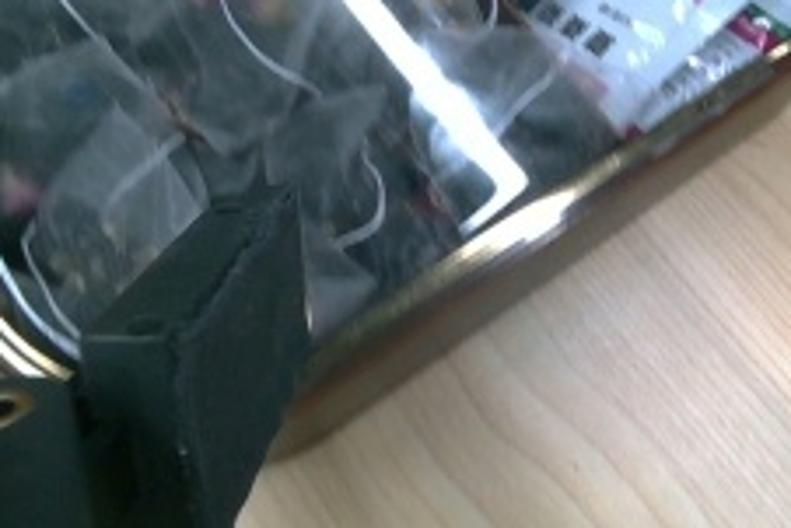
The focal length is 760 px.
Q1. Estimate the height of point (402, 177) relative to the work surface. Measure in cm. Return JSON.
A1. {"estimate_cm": 5}

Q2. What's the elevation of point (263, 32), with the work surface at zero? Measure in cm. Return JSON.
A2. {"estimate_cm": 6}

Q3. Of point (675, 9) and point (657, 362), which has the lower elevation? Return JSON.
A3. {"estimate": "point (657, 362)"}

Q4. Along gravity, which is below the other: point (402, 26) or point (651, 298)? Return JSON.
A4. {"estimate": "point (651, 298)"}

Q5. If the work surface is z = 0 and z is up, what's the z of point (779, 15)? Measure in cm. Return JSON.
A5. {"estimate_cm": 5}

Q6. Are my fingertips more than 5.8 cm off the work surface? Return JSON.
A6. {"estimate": true}

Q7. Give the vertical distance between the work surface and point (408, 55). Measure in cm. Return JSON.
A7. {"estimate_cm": 6}

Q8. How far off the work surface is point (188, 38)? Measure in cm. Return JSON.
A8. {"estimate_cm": 6}

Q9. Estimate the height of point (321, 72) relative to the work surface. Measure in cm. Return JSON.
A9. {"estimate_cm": 6}

